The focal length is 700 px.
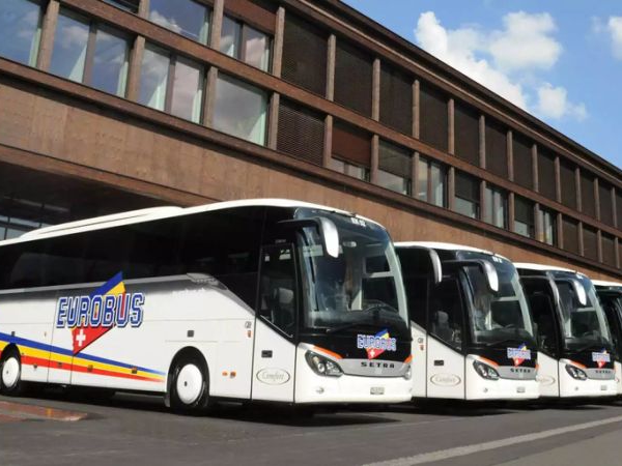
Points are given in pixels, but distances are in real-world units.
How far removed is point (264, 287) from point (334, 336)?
1324mm

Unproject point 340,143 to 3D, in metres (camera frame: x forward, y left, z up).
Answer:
(26.27, -1.12, 3.38)

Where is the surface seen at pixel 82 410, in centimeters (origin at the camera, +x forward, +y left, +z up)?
(1257, 397, -311)

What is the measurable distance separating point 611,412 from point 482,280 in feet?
16.9

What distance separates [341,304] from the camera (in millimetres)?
10296

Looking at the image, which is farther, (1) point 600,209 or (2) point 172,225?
(1) point 600,209

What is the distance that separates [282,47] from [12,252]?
12333 millimetres

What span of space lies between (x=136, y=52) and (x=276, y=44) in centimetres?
548

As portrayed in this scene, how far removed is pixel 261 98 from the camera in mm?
23967

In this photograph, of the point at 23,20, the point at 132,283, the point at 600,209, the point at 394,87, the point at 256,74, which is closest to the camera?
the point at 132,283

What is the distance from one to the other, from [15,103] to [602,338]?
15.6 metres

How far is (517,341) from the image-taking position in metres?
13.6

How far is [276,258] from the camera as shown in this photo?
34.5ft

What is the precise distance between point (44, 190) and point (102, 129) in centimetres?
254

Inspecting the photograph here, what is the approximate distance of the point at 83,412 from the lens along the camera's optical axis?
11.7 m

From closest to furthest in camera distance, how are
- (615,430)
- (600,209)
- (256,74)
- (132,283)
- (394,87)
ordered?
(615,430) < (132,283) < (256,74) < (394,87) < (600,209)

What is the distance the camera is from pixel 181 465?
6.38 meters

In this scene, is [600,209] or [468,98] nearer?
[468,98]

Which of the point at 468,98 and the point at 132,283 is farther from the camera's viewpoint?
the point at 468,98

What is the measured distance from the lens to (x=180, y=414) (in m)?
11.9

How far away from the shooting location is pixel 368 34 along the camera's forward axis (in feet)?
92.2

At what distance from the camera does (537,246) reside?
1428 inches

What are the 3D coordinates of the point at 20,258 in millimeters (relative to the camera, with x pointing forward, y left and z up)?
(15906, 6348, -557)
